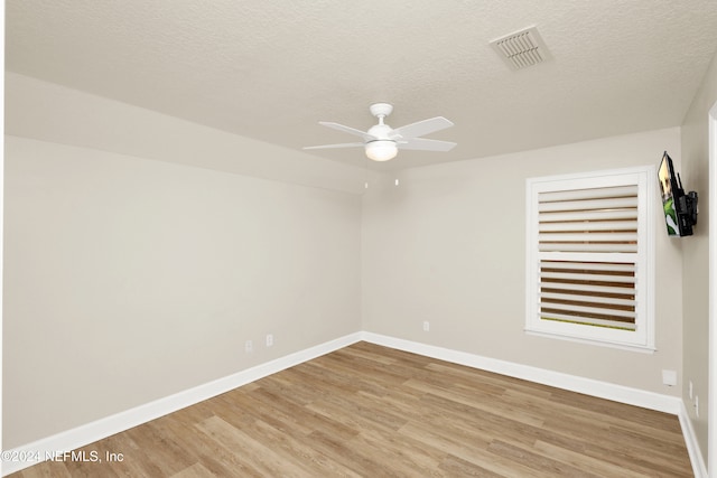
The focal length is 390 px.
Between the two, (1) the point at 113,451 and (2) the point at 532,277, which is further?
(2) the point at 532,277

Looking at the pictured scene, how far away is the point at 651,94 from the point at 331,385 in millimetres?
3675

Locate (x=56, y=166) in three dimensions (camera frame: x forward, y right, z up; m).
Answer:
(2.89, -2.23, 0.54)

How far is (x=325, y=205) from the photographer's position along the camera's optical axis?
5.16 metres

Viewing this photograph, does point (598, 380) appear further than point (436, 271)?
No

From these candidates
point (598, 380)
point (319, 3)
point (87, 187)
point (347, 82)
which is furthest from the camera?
point (598, 380)

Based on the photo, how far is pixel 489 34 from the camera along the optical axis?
1986mm

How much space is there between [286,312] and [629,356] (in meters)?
3.53

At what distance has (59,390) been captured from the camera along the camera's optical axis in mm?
2908

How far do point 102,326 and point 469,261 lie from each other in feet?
12.2

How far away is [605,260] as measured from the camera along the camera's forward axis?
12.4 ft

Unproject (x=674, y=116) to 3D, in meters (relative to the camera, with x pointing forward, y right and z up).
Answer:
(3.14, 2.54, 0.98)

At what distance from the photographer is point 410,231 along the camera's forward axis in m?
5.20

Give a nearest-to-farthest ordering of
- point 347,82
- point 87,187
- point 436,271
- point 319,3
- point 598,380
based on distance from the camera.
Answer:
point 319,3 → point 347,82 → point 87,187 → point 598,380 → point 436,271

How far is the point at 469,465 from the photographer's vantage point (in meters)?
2.74

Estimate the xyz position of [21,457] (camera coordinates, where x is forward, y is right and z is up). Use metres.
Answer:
(2.70, -2.32, -1.51)

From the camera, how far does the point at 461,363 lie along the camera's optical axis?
184 inches

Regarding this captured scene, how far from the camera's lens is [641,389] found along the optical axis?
359 cm

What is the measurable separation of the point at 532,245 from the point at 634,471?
2.15 metres

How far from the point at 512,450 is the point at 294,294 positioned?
2809 millimetres

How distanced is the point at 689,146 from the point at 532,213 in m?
1.44

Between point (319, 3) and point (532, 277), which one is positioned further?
point (532, 277)

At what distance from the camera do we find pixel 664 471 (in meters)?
2.66
